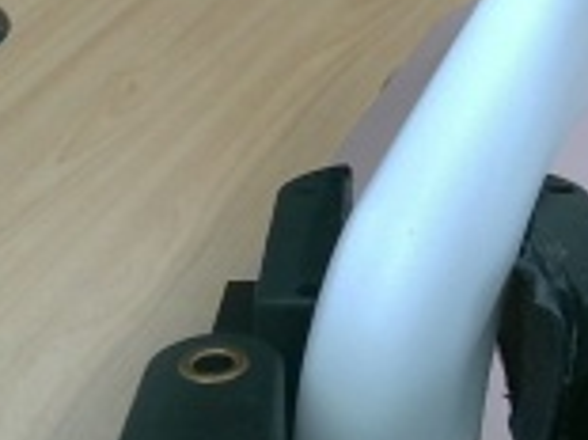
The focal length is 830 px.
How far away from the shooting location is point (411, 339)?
8.3cm

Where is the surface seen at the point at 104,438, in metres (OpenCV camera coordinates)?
(-0.071, 0.083, 0.318)

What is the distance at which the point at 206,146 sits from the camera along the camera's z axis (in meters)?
0.42

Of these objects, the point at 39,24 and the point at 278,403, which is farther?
the point at 39,24

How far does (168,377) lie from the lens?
0.253ft

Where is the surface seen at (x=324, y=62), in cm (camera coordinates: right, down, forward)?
(1.8, -8.8, 46.8)

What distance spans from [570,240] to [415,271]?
0.068 ft

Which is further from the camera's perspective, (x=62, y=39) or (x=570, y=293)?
(x=62, y=39)

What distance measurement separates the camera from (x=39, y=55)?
447 millimetres

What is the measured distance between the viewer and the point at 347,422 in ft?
0.27

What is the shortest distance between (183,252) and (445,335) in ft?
0.98

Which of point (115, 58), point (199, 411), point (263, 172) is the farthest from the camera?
point (115, 58)

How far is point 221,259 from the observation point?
1.234 feet

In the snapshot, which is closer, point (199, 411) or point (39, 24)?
point (199, 411)

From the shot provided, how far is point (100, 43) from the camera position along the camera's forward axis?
45.8cm

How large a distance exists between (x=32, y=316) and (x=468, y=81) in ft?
0.95

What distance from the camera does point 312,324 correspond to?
8.7 centimetres

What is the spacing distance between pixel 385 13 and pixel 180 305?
24.1cm

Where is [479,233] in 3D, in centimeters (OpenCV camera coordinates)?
(2.0, 0.1, 8.8)

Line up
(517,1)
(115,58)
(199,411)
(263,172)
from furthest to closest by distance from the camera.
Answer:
1. (115,58)
2. (263,172)
3. (517,1)
4. (199,411)

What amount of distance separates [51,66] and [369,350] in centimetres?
39.5

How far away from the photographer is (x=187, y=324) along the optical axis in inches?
13.92

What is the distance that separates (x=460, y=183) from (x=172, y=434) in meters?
0.04
